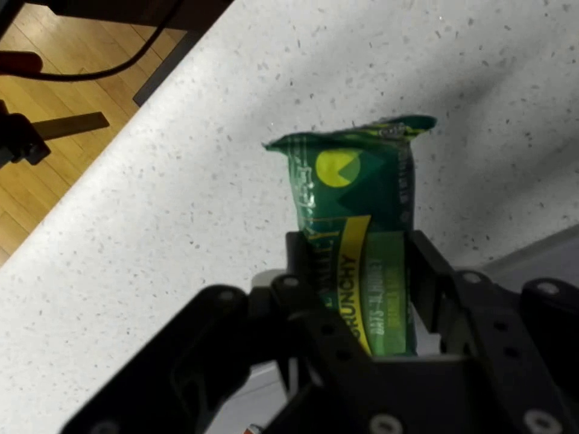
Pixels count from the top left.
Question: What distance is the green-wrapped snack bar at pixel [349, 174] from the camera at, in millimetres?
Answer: 150 mm

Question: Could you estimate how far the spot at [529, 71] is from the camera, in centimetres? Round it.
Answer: 21 cm

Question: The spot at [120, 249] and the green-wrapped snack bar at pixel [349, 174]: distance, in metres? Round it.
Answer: 0.18 m

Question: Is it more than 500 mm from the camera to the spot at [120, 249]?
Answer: No

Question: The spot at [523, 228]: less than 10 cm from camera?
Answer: No

